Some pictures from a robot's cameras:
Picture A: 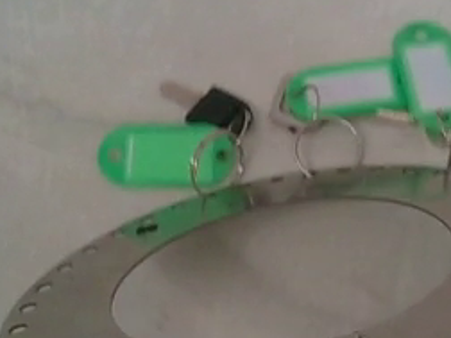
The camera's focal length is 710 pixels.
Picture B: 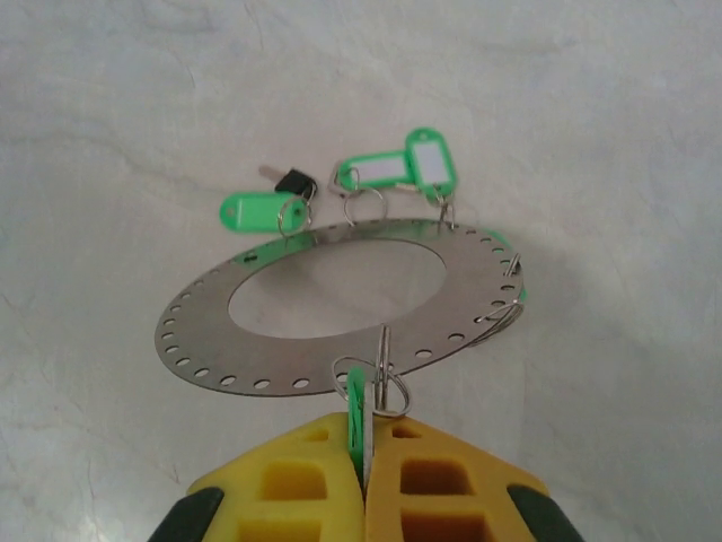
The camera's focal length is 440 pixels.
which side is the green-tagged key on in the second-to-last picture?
left
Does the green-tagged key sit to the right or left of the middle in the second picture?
left
